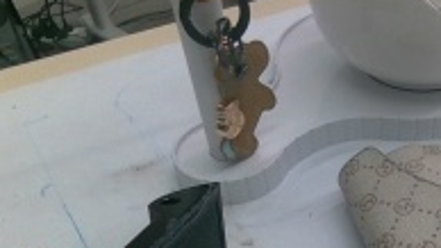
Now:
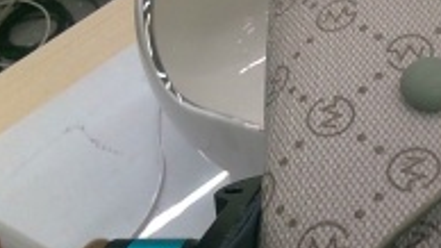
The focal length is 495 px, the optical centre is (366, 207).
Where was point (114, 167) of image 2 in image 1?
hidden
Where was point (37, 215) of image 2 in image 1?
[161, 100]
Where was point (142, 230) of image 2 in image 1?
hidden
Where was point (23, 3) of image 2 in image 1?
hidden
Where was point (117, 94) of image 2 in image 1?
hidden
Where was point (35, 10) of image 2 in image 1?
hidden
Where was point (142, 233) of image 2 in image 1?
hidden
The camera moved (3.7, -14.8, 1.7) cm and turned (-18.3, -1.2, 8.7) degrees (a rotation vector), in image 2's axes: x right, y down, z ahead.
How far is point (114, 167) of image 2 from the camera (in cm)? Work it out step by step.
In image 1: hidden, so can't triangulate
Depth ≈ 27.4 cm
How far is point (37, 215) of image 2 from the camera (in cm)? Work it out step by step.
In image 1: (161, 100)
Lens distortion: small
With the camera's turn undone = (161, 100) rotated by (18.3, 1.2, -8.7) degrees = (121, -44)
Disparity in y = -44 − 215 = -259 px
Pixels from centre = -44 − 207 = -251 px
Depth = (focal length × move down − pixels from centre × move ahead) ÷ disparity = (495 × (-14.8) − (-251) × 1.7) ÷ (-259) = (-7326 − (-426.7)) ÷ (-259) = -6899.3 ÷ (-259) = 26.6 cm
